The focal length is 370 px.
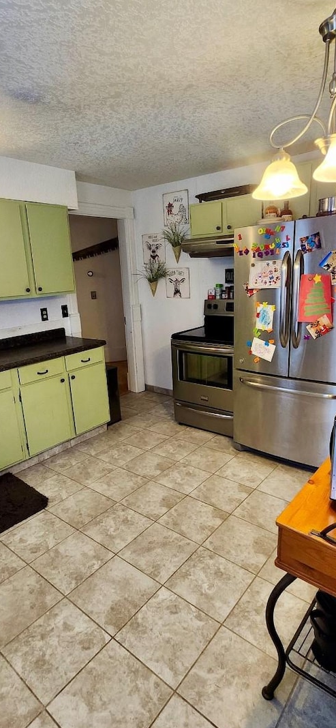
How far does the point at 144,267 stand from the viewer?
4601mm

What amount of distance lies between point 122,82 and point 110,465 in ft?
8.40

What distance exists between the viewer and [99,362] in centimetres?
355

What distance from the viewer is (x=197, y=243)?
3.37m

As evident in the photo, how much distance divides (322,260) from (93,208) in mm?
2649

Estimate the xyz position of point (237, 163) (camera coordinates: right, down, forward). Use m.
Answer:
(0.66, -1.89, 3.57)

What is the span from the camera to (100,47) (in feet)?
5.41

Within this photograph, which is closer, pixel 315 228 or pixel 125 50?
pixel 125 50

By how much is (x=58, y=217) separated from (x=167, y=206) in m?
1.36

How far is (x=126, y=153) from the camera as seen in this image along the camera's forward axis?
120 inches

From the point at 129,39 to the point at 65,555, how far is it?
254 centimetres

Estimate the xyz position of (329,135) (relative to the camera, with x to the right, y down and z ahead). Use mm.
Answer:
(545, -771, 1276)

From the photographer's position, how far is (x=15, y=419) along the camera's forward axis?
294cm

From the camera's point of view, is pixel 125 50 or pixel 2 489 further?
pixel 2 489

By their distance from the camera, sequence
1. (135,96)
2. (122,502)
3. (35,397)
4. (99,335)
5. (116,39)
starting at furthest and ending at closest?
(99,335)
(35,397)
(122,502)
(135,96)
(116,39)

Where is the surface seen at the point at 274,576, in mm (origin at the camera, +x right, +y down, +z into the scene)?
(541, 1082, 1888)

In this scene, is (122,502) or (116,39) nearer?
(116,39)

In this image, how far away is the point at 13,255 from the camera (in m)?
3.06

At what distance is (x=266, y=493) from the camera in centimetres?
257

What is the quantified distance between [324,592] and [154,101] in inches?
99.3

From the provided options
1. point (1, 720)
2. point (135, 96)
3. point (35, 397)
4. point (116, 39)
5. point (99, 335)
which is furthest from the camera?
point (99, 335)

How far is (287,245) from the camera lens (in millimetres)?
2560

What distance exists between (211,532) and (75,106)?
103 inches
